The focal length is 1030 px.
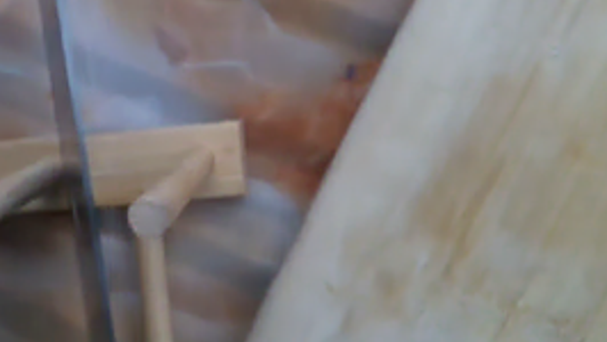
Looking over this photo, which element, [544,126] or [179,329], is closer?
[544,126]

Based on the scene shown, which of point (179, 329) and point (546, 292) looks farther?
point (179, 329)

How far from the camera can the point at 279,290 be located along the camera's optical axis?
295mm

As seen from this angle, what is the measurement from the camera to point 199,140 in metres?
0.296

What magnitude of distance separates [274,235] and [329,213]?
2.5 centimetres

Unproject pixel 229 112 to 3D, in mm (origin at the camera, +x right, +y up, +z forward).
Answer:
(-22, 17, 305)

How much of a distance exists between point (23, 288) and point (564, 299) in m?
0.155

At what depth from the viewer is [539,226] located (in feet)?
0.951

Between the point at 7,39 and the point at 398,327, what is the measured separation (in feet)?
0.464

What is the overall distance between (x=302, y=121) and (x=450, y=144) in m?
0.044

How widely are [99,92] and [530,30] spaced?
0.123m

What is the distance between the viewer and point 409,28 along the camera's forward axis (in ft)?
0.940

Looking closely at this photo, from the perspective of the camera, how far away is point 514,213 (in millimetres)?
290

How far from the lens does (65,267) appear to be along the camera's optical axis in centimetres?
31.1

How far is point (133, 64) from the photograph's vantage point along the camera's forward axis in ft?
0.997

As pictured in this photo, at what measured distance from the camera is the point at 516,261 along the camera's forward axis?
29.1 cm

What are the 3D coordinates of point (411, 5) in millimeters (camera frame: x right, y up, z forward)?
(30, 46, 289)

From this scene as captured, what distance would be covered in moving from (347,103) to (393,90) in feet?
0.068

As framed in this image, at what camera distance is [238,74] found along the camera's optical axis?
304 mm

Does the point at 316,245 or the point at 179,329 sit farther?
the point at 179,329

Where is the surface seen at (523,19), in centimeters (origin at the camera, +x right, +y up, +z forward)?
(5.8, 4.1, 28.4)
